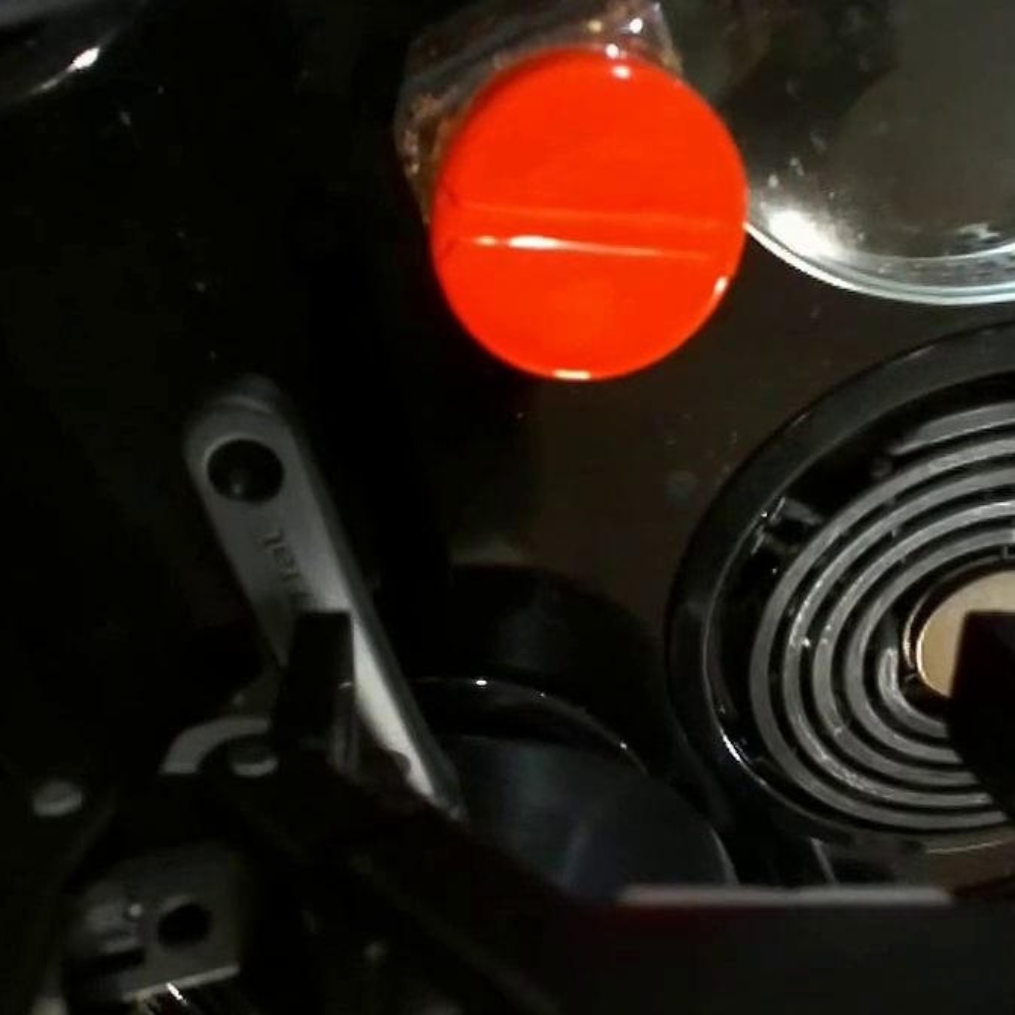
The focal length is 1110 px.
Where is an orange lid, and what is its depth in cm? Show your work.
Pixel: (590, 191)
Opposite edges: (438, 179), (739, 255)
Span in the image = √((739 - 438)² + (255 - 179)²) = 310 px
True span ≈ 5.4 cm
Depth = focal length × true span / span in the image = 1110 × 5.4 / 310 = 19.3 cm
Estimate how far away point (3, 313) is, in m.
0.352
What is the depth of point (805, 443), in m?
0.376
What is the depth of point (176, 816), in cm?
11.3
